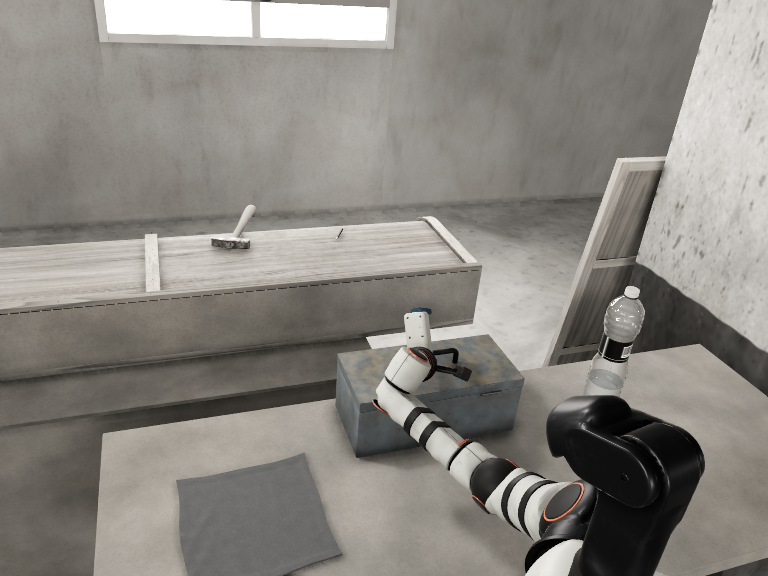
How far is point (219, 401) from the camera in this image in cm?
156.6

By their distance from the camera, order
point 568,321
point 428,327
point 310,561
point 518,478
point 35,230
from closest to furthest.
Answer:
point 518,478 < point 310,561 < point 428,327 < point 568,321 < point 35,230

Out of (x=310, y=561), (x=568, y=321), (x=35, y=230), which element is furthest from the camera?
(x=35, y=230)

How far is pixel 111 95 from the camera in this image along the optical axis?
12.708 ft

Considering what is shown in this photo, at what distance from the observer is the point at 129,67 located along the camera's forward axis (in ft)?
12.57

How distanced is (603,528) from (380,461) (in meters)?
0.88

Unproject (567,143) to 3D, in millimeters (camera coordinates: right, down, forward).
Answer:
(1449, -1141, 5074)

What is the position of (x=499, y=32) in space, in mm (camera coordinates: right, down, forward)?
(800, -1769, 4450)

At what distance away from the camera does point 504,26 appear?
4.44 m

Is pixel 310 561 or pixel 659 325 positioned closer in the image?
pixel 310 561

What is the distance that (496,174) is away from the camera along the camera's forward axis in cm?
500.6

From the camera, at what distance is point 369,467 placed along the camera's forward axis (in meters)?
1.35

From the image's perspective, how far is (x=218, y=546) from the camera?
3.787ft

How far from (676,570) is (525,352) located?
2.14 m

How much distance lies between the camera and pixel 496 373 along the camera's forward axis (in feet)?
4.68

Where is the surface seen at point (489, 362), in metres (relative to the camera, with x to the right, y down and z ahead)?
(0.240, 0.169, 1.461)

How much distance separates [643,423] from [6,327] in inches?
55.76

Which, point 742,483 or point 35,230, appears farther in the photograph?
point 35,230

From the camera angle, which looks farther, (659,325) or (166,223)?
(166,223)

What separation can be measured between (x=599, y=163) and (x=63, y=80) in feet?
12.94

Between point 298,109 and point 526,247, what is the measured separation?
1.80 meters

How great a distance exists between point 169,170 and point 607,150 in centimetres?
339.9

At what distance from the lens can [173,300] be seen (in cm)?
155.5
